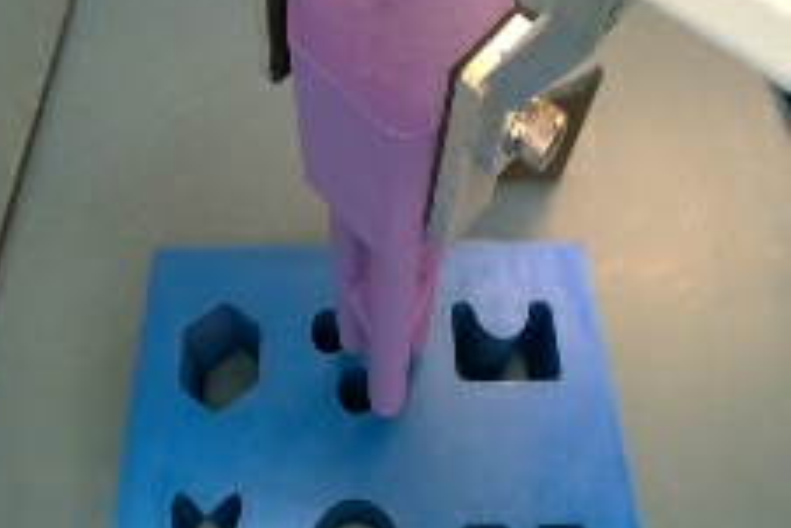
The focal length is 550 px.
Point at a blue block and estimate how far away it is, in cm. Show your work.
Location: (530, 473)
Edges: (124, 461), (624, 461)
Span in pixels = 624 − 124 = 500 px
Real span ≈ 22.6 cm
Distance = focal length × real span ÷ span in pixels = 550 × 22.6 ÷ 500 = 24.9 cm
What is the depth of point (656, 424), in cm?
29.9
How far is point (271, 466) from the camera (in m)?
0.247
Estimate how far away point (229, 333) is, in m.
0.299
